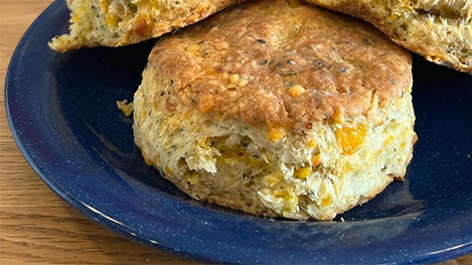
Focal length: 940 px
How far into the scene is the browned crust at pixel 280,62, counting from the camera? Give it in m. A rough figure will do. approx. 0.29 m
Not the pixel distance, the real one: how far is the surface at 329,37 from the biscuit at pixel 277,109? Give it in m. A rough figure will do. approx. 0.05 m
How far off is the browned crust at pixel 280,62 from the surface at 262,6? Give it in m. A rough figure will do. approx. 0.04 m
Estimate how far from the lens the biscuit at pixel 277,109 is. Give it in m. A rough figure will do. approx. 0.27 m
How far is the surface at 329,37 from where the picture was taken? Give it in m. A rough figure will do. approx. 0.31 m
